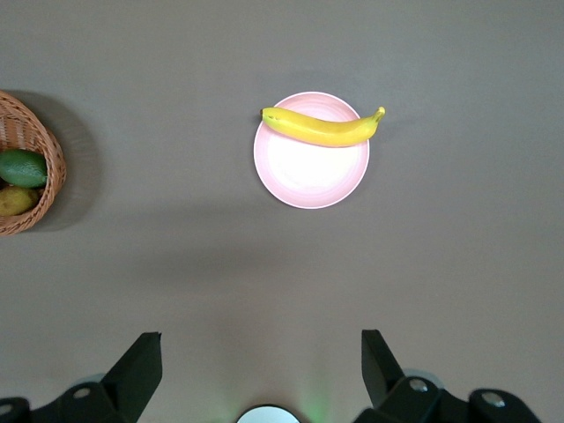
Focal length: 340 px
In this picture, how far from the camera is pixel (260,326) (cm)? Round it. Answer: That's 67 centimetres.
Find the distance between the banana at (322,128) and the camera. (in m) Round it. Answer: About 0.55 metres from the camera.
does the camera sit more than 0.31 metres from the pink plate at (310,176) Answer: Yes.
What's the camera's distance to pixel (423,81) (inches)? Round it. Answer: 23 inches or so.
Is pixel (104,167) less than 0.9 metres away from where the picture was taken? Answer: Yes.
